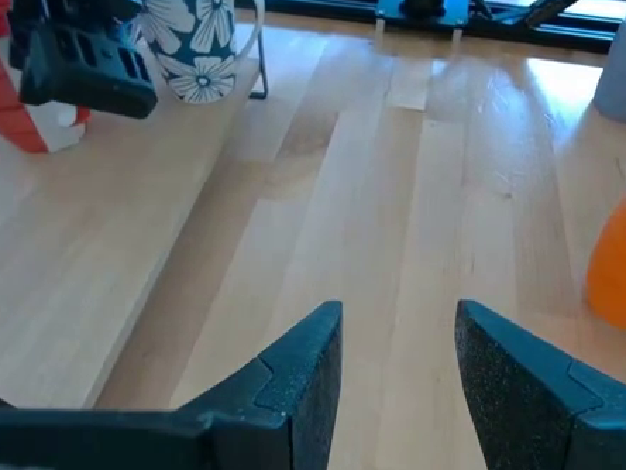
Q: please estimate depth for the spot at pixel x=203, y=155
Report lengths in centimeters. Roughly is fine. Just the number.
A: 40
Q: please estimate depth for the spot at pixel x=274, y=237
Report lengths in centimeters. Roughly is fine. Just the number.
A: 40
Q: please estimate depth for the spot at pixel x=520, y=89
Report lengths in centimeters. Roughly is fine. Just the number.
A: 54
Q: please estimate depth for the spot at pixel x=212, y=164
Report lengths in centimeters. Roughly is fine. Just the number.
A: 40
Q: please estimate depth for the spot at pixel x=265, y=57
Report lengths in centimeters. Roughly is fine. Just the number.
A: 59
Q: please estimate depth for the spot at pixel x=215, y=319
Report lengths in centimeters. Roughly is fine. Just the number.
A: 35
